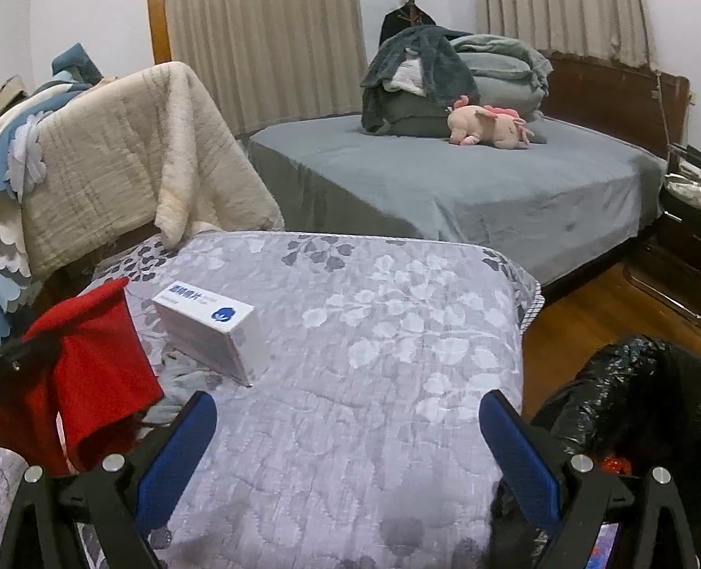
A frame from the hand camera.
Question: From the camera's point of view, which is nearer: pixel (439, 63) or pixel (239, 329)? Format: JSON
Answer: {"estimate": "pixel (239, 329)"}

Question: Let me know the depth of the red cloth. Report lengths in centimetres. Format: JSON
Answer: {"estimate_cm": 13.9}

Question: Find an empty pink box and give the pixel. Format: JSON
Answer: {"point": null}

